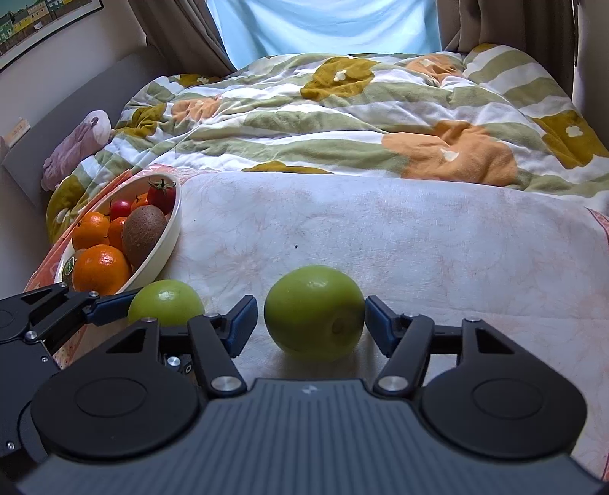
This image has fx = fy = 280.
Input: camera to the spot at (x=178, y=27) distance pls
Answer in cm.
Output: Approximately 110.2 centimeters.
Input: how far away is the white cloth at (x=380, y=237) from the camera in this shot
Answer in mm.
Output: The depth is 203 millimeters.
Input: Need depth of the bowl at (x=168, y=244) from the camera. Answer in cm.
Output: The depth is 22.5 centimeters.
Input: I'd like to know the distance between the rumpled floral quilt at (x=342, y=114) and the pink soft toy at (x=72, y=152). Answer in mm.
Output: roughly 1051 millimeters
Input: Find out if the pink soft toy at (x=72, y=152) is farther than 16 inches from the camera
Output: Yes
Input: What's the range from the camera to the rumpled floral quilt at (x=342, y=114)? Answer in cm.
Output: 67.7 centimeters from the camera.
